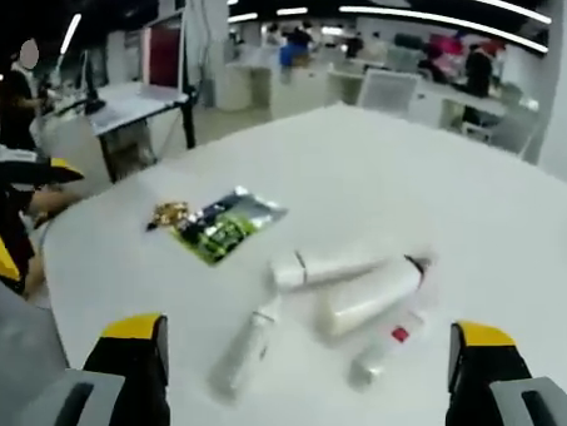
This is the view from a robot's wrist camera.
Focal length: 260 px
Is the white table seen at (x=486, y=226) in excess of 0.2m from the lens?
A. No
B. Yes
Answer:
B
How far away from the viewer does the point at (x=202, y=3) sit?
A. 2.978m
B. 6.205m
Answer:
A
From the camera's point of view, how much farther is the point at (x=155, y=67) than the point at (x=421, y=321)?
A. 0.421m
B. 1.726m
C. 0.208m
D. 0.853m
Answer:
A
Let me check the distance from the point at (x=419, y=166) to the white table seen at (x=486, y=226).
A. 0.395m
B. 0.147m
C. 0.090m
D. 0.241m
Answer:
D
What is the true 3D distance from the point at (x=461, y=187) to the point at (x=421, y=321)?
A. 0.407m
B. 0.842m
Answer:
A
